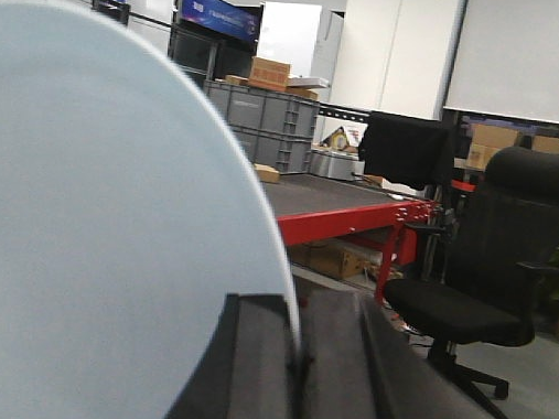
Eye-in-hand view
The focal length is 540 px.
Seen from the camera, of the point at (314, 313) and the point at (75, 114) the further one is the point at (75, 114).
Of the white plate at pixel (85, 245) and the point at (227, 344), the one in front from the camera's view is the point at (227, 344).
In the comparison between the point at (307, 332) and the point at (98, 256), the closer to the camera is the point at (307, 332).
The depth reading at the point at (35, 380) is 6.0 inches.
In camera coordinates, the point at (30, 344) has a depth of 6.0 inches.
